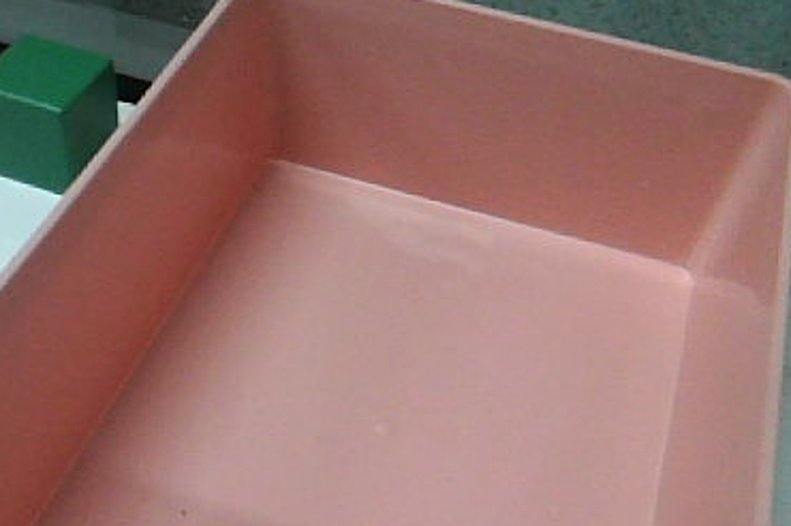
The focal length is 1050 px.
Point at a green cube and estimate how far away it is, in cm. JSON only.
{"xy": [48, 93], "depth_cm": 48.3}
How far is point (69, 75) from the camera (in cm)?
49.3
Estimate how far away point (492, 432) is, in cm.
43.3
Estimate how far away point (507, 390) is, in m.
0.448
